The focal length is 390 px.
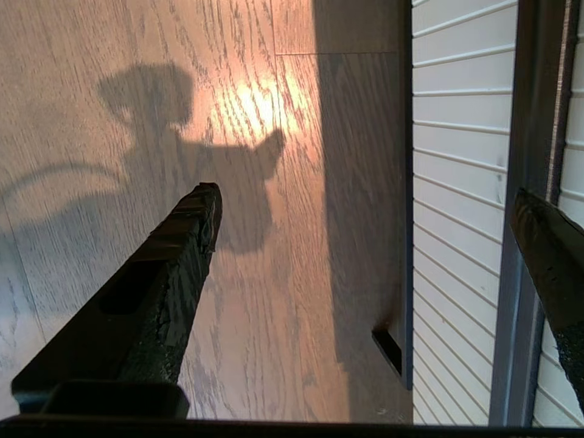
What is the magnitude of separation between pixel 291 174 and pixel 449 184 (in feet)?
0.639

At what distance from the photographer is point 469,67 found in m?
0.221

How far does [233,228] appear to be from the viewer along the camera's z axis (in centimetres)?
42.5

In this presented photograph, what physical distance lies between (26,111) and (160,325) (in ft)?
1.212

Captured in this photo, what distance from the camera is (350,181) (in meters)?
0.433

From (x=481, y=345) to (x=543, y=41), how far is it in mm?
187

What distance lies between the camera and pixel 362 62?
39.9 cm

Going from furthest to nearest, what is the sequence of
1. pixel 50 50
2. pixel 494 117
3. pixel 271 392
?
pixel 271 392 > pixel 50 50 > pixel 494 117

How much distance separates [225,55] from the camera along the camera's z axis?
0.378 m

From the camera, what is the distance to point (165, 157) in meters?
0.396

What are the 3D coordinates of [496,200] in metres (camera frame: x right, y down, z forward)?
(0.117, -0.011, 0.213)

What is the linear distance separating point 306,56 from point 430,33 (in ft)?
0.509

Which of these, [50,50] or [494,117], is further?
[50,50]

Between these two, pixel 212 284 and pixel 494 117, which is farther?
pixel 212 284

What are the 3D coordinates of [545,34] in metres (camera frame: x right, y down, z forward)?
(0.105, -0.076, 0.150)

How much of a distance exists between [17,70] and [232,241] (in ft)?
0.781

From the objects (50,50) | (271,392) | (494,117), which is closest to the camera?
(494,117)

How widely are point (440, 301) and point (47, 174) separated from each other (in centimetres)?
36.8

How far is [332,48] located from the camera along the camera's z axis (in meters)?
0.391

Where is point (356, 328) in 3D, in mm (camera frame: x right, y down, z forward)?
(82, 138, 486)

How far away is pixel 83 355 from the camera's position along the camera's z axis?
0.068m

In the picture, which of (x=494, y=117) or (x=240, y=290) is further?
(x=240, y=290)

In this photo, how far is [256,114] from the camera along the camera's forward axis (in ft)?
1.304
